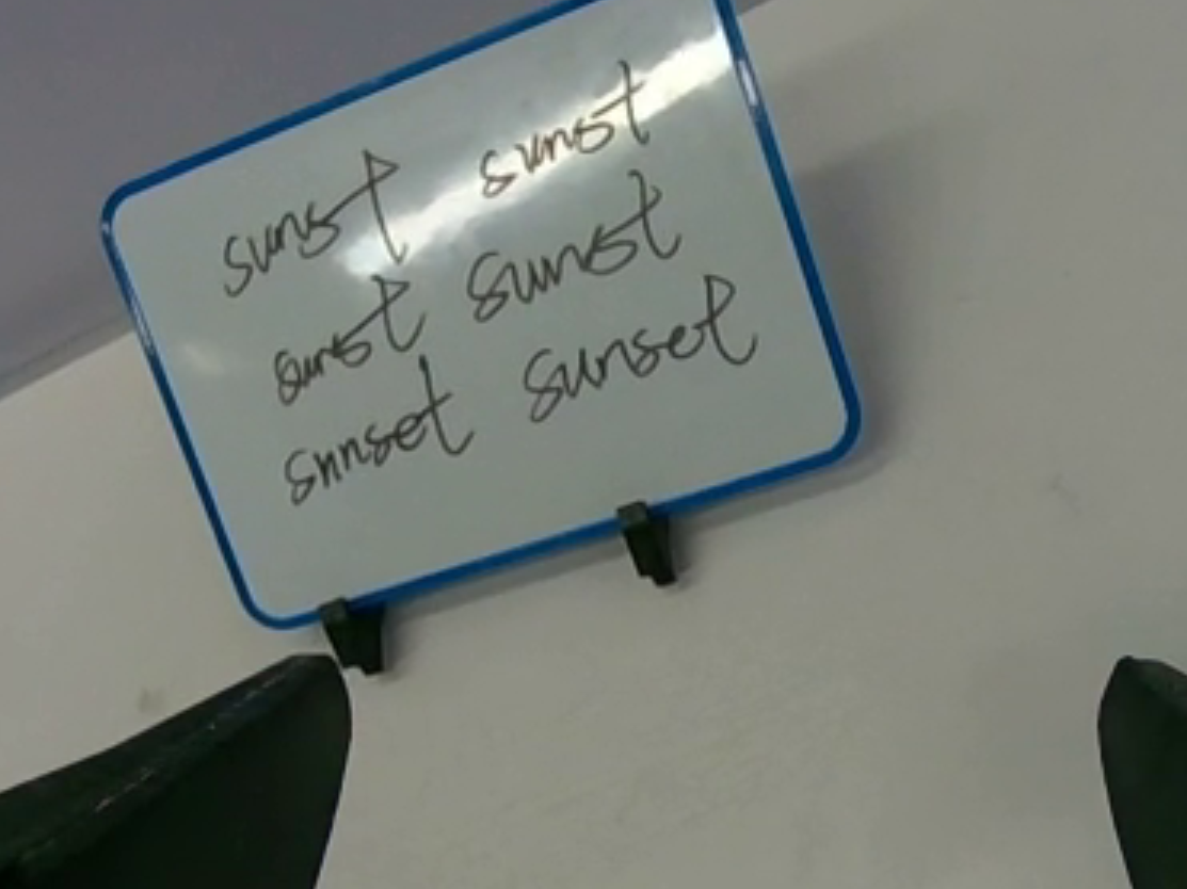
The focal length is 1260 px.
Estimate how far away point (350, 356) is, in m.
0.55
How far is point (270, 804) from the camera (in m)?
0.13
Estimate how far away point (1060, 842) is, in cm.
43.9
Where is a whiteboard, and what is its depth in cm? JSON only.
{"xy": [491, 302], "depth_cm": 53.2}
